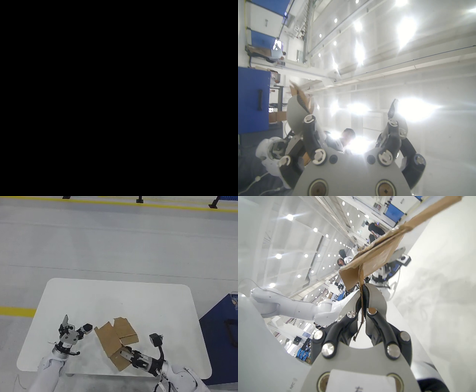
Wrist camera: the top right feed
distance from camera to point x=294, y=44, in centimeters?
Roughly 543.1 centimeters
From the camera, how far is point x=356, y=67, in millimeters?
Roughly 5143 millimeters
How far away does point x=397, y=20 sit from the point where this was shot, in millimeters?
Roughly 3260 millimeters
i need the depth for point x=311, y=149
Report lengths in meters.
Roughly 0.064 meters
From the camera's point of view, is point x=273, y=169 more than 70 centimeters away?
No
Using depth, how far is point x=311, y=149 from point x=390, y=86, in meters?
Roughly 4.716 meters
